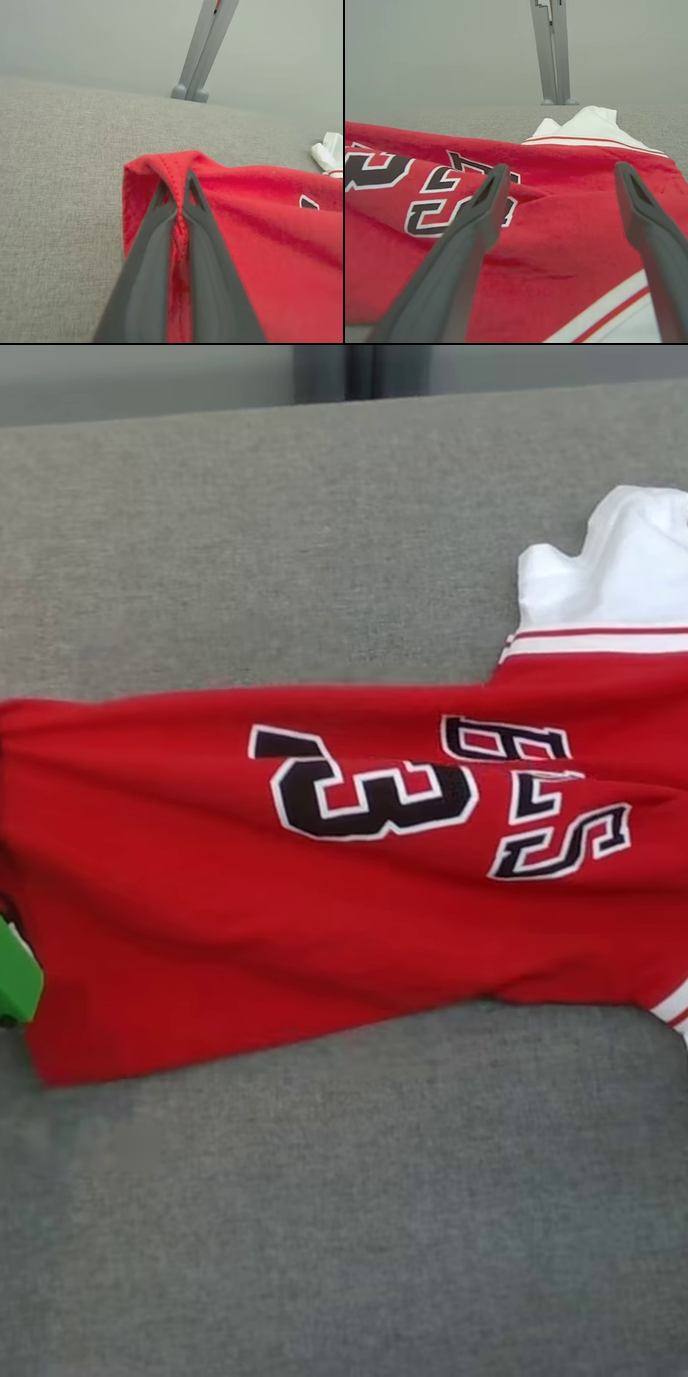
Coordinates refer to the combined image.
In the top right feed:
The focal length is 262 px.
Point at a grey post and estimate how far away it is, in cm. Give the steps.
Pixel: (552, 29)
Edge pixels: (535, 34), (567, 31)
Size in the image = sqrt((567 - 535)^2 + (34 - 31)^2) = 32 px
Real size ≈ 7.6 cm
Distance from the camera = focal length * real size / size in the image = 262 * 7.6 / 32 = 62.2 cm
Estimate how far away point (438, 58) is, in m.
0.69
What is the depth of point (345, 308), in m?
0.17
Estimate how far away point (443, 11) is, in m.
0.62
